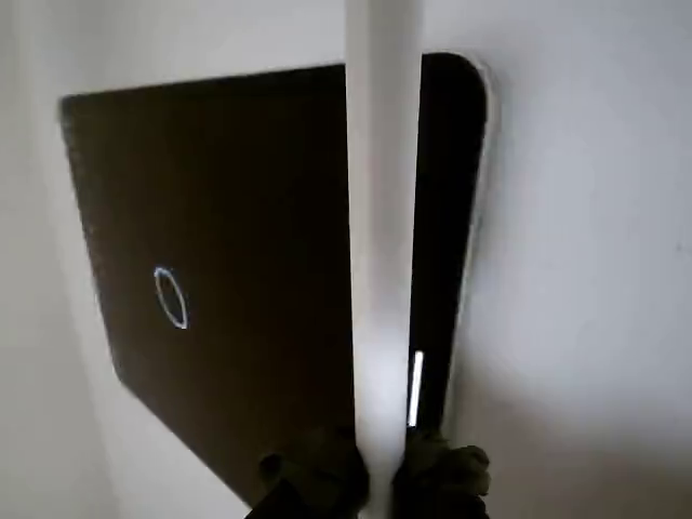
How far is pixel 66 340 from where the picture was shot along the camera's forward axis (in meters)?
0.392

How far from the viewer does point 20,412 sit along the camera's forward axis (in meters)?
0.380

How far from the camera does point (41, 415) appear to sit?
1.295 ft

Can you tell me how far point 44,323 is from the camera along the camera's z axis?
1.233 feet

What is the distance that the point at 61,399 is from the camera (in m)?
0.403

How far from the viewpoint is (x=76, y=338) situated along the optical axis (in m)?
0.397

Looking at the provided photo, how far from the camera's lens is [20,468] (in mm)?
394

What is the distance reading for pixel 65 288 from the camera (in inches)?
14.95

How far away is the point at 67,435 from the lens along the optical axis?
1.367 feet
